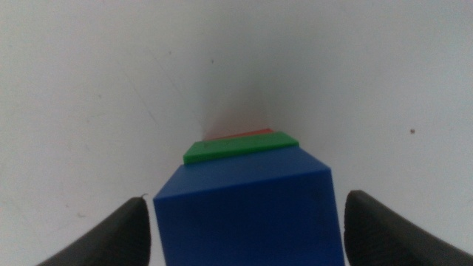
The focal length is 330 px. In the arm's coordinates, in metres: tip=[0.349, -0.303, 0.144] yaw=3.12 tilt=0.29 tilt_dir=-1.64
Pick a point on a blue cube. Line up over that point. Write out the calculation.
Blue cube: pixel (247, 214)
Going straight down, the gripper lands at: (250, 215)
Gap right in the picture ≈ -0.001 m
Gap up in the picture ≈ 0.001 m
Picture right, in the arm's axes = (cos(yaw), sin(yaw)) = (cos(3.12), sin(3.12)) = (-1.000, 0.022)
Picture up, in the arm's axes = (-sin(yaw), cos(yaw)) = (-0.022, -1.000)
Move = gap right * picture right + gap up * picture up = -0.001 * (-1.000, 0.022) + 0.001 * (-0.022, -1.000) = (0.001, -0.001) m
Goal = tip + move = (0.349, -0.303) + (0.001, -0.001) = (0.350, -0.304) m
Length of the move = sqrt(0.001^2 + (-0.001)^2) = 0.001 m
Already lined up (within 0.02 m)? 0.001 < 0.02, so yes
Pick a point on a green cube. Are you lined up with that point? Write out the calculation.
Green cube: pixel (240, 148)
Going straight down, the gripper lands at: (250, 215)
Gap right in the picture ≈ -0.002 m
Gap up in the picture ≈ 0.015 m
Picture right, in the arm's axes = (cos(yaw), sin(yaw)) = (cos(3.12), sin(3.12)) = (-1.000, 0.022)
Picture up, in the arm's axes = (-sin(yaw), cos(yaw)) = (-0.022, -1.000)
Move = gap right * picture right + gap up * picture up = -0.002 * (-1.000, 0.022) + 0.015 * (-0.022, -1.000) = (0.002, -0.015) m
Goal = tip + move = (0.349, -0.303) + (0.002, -0.015) = (0.351, -0.318) m
Length of the move = sqrt(0.002^2 + (-0.015)^2) = 0.015 m
Lined up (within 0.02 m)? 0.015 < 0.02, so yes
